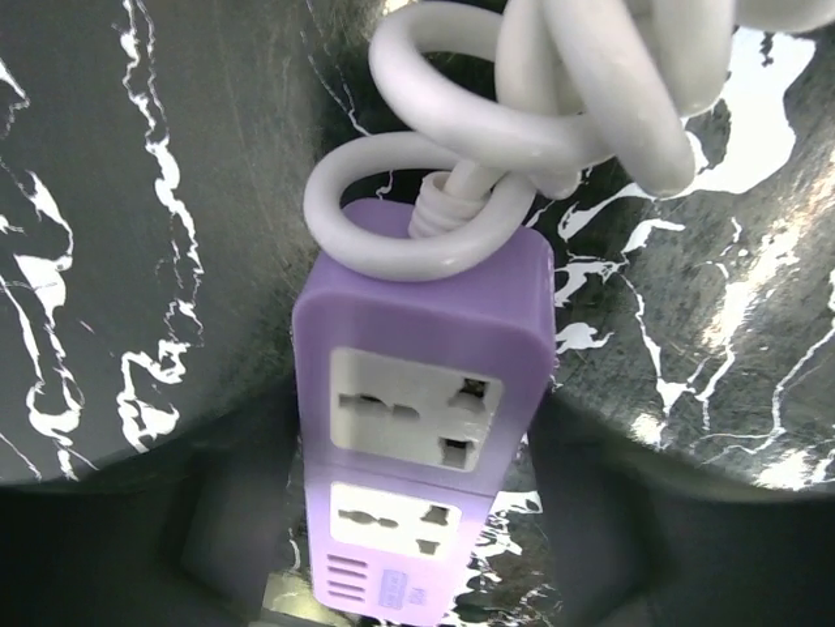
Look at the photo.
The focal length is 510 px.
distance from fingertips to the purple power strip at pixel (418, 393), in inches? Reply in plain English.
The gap between the jaw tips and the purple power strip at pixel (418, 393) is about 1.9 in.
